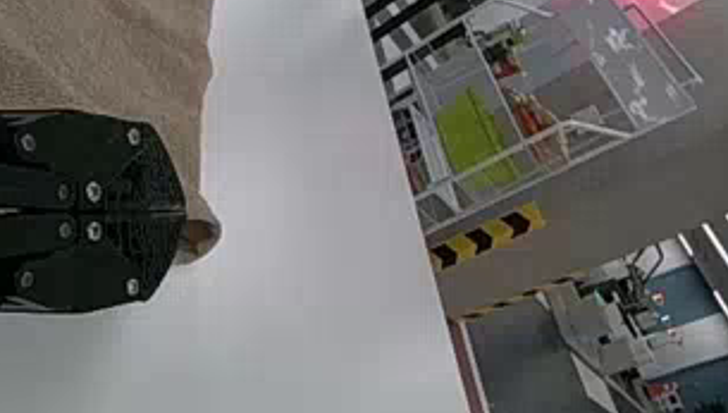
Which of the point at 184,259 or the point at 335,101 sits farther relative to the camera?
the point at 335,101

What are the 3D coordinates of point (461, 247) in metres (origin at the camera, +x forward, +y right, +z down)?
(2.511, 0.471, 0.196)

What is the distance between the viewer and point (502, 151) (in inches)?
71.54

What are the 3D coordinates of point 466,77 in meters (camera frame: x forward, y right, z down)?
(2.150, 0.424, -0.534)

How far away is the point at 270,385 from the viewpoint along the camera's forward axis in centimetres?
33.7

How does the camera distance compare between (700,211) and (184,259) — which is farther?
(700,211)

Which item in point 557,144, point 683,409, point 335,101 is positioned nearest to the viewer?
point 335,101

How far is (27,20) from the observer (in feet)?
0.927

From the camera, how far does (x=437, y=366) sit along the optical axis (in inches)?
22.90

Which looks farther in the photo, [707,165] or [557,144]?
[707,165]

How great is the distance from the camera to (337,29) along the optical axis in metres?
0.851

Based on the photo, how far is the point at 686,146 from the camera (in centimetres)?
213.4

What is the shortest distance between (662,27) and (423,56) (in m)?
1.161

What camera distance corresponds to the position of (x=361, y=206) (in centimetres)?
60.2

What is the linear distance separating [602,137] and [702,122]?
37.9 cm

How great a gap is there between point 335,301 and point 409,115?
225.4cm

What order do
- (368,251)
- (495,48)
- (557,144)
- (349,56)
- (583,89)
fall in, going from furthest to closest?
(583,89) → (495,48) → (557,144) → (349,56) → (368,251)

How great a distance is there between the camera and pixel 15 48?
0.857 feet

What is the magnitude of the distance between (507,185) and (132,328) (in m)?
1.812

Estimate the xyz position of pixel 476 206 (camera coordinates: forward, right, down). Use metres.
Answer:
(2.017, 0.434, 0.000)

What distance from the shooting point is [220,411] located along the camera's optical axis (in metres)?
0.291

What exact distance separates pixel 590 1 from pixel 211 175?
2196 mm

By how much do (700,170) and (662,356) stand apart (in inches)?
388.80
